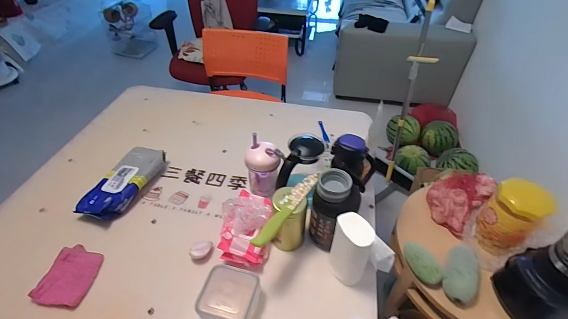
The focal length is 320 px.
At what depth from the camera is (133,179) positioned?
87.5 centimetres

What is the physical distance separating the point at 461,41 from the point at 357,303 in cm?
208.1

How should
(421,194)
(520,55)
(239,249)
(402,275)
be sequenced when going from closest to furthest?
(239,249) < (402,275) < (421,194) < (520,55)

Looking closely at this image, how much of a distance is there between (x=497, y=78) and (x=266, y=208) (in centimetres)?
187.1

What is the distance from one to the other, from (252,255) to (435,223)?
0.75 meters

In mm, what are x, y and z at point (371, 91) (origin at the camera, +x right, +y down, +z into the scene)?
(661, -517, 2405)

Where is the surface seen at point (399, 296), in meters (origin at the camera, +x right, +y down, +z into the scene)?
(0.403, 0.478, 1.109)

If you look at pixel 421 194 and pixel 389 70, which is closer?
pixel 421 194

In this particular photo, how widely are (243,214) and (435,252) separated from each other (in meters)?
0.69

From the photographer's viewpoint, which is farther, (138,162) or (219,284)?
(138,162)

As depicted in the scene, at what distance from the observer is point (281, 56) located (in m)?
1.67

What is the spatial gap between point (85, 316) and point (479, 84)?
2336mm

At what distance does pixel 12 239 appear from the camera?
2.644 feet

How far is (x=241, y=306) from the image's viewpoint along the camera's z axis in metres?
0.62

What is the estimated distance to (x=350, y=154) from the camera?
0.73 meters

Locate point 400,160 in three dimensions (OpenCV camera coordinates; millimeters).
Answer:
(688, 4, 1868)

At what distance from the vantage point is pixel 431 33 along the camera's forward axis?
84.77 inches

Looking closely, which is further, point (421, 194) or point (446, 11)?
point (446, 11)

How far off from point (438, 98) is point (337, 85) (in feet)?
2.44

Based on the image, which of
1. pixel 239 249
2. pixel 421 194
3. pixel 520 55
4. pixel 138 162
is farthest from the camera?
pixel 520 55

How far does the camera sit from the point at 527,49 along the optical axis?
173.1cm

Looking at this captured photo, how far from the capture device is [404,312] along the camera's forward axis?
112.1cm

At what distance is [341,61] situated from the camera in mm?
2339
